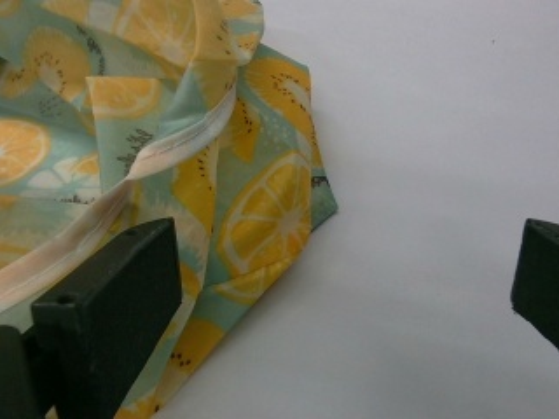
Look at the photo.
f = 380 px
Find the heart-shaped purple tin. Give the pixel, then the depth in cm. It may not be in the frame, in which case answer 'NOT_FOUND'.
NOT_FOUND
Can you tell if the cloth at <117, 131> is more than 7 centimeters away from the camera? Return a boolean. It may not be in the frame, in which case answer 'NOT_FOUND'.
True
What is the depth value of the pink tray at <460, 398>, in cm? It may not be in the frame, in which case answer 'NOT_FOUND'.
NOT_FOUND
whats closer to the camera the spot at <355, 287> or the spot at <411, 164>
spot at <355, 287>
